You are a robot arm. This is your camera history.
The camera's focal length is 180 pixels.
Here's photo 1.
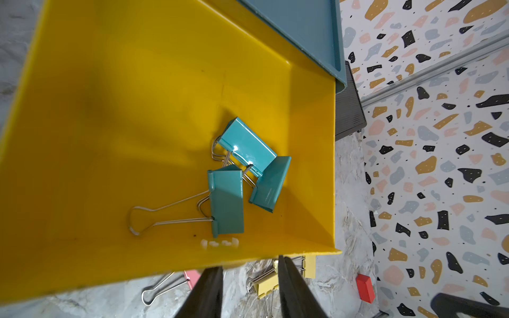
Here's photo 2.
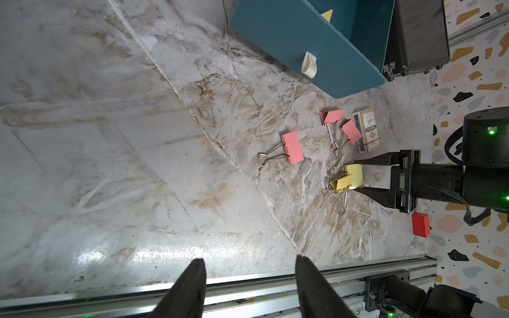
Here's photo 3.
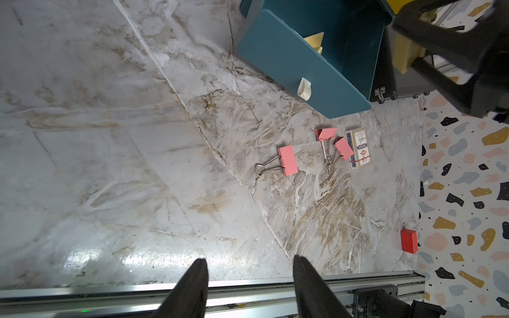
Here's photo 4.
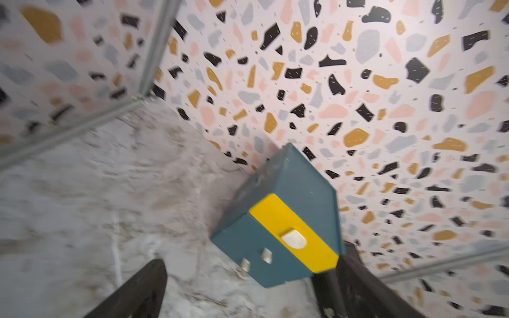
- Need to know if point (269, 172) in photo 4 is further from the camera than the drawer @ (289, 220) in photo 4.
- yes
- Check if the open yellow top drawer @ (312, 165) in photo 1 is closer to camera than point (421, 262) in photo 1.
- yes
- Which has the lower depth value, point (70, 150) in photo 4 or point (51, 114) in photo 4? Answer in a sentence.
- I'd say point (70, 150) in photo 4.
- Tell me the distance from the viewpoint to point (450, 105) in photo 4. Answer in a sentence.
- Point (450, 105) in photo 4 sits about 0.436 m away.
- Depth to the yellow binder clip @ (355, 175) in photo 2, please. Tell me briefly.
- Somewhere near 0.378 m.
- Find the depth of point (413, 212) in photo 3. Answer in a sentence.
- It's roughly 0.598 m from the lens.
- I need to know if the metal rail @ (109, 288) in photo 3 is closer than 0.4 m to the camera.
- yes
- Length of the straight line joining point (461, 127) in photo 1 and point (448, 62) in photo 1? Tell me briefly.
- Straight line: 0.190 m.
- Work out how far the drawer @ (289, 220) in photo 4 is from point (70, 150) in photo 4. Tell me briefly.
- Somewhere around 0.416 m.
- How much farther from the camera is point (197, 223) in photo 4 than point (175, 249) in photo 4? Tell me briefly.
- Around 0.061 m, I think.
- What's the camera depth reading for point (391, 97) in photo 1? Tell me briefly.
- 0.672 m, roughly.
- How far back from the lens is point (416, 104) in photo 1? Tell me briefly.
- Around 0.609 m.
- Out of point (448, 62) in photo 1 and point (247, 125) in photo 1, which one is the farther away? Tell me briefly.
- Probably point (448, 62) in photo 1.
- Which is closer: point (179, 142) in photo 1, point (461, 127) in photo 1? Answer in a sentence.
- Point (179, 142) in photo 1 sits closer.
